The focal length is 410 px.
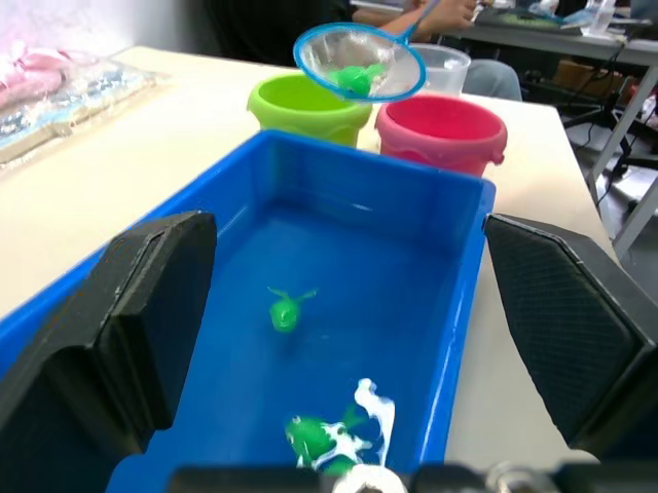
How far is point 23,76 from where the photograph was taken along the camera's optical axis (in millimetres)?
523

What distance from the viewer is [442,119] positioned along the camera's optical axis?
1.281 feet

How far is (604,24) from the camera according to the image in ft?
3.529

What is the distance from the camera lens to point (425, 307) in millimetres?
277

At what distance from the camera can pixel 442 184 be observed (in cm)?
29.7

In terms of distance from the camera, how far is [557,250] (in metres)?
0.070

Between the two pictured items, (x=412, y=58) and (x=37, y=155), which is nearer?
(x=412, y=58)

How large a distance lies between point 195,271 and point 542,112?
70.6 centimetres

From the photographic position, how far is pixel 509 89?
34.45 inches

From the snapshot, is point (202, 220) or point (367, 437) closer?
point (202, 220)

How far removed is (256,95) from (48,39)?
0.538 metres

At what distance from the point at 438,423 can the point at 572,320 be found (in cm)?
10.3

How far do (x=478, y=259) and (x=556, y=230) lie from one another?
0.509 feet

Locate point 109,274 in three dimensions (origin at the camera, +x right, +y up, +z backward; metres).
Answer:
(-0.034, -0.005, -0.063)

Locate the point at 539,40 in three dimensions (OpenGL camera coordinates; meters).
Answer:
(0.579, 0.556, -1.081)

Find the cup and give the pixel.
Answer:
[444, 68]

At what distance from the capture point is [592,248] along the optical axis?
0.231 ft
